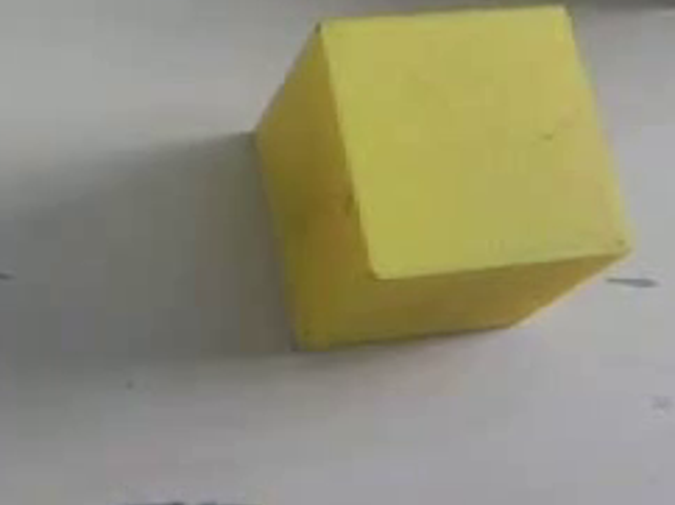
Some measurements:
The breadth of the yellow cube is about 0.079 m.
